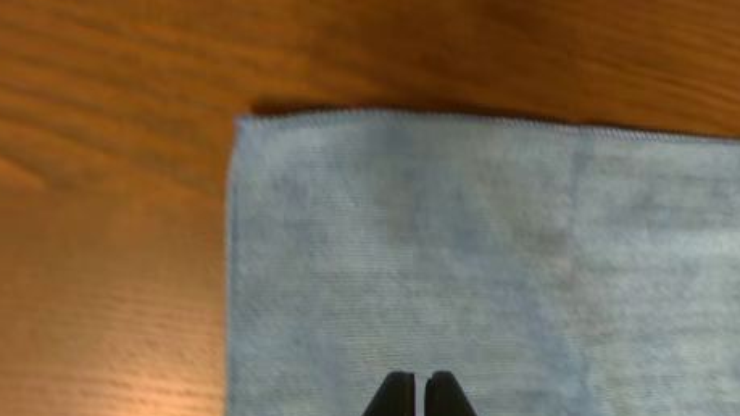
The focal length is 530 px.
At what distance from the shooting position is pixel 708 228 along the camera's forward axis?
24.0 cm

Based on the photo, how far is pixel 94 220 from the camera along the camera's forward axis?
21.4cm

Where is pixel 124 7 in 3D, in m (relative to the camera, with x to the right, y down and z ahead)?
(-0.095, -0.079, 0.214)

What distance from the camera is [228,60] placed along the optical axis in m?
0.218

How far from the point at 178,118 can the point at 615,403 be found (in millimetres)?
232

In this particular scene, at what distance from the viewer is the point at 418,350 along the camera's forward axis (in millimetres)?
227

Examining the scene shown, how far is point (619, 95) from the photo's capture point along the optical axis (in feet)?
0.770

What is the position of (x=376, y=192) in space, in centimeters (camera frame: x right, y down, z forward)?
(0.3, -0.6, 22.4)

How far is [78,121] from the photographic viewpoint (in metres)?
0.213

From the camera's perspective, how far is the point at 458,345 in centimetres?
22.8

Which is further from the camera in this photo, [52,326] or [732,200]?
[732,200]

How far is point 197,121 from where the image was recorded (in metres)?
0.217

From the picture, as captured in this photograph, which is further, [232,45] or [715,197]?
[715,197]

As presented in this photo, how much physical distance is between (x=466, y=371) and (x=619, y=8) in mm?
181

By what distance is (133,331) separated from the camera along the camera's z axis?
21.6cm

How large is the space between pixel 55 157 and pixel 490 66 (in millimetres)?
180

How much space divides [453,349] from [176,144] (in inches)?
5.68

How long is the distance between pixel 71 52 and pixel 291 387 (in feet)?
0.520

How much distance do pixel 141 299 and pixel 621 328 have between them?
211 mm

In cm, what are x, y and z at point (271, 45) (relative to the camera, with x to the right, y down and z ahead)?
(-4.0, -6.6, 21.9)

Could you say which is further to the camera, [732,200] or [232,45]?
[732,200]
